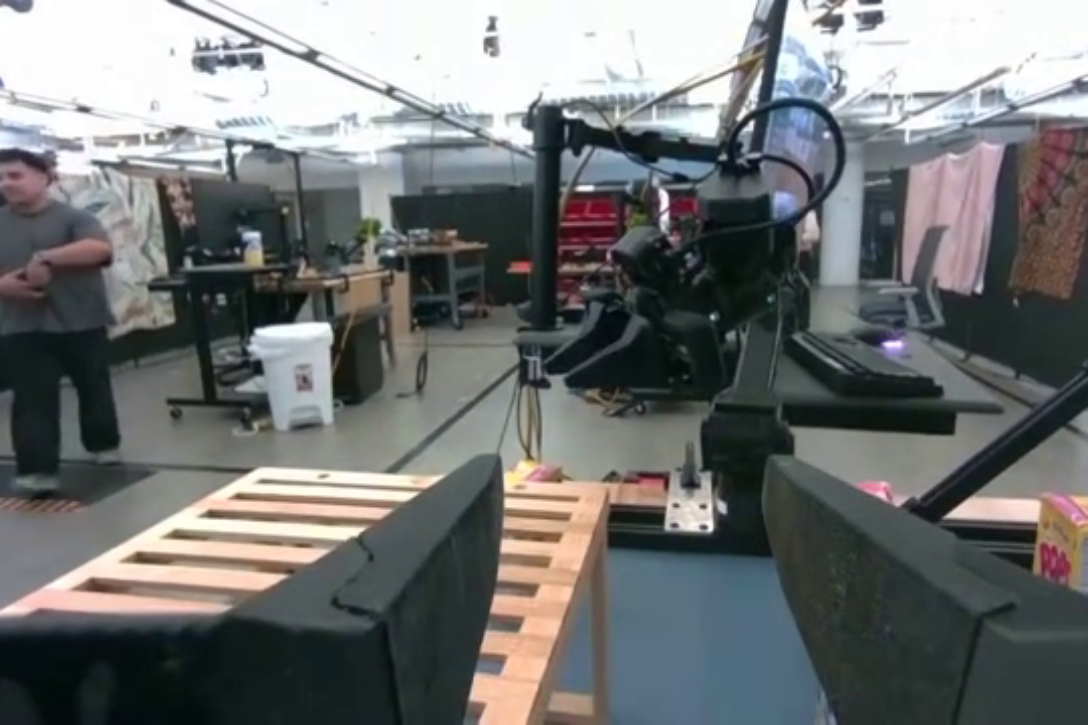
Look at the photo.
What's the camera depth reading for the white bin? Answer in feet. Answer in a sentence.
From the lens, the white bin is about 12.1 ft away.
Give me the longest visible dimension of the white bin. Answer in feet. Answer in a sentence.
The true length of the white bin, not its pixel size, is 2.0 ft.
